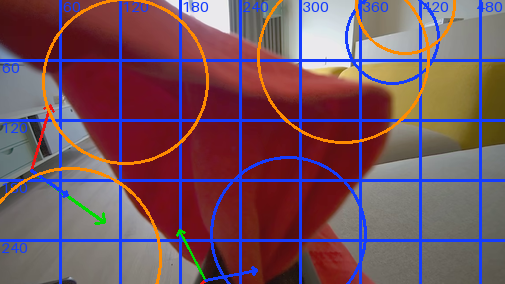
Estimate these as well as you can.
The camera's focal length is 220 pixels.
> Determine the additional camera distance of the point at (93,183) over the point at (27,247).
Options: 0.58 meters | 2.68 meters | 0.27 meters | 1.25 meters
0.58 meters
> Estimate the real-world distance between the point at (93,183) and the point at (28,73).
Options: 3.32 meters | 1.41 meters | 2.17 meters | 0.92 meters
1.41 meters
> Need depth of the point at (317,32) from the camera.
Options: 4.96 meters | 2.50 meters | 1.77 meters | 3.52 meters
2.50 meters
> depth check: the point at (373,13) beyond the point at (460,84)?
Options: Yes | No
Yes
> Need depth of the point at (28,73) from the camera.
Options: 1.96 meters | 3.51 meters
1.96 meters
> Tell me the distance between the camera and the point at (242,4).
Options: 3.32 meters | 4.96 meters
3.32 meters
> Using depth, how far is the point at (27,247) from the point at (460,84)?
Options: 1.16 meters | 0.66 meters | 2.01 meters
2.01 meters
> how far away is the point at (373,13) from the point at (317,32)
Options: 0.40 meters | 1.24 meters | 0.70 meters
0.70 meters
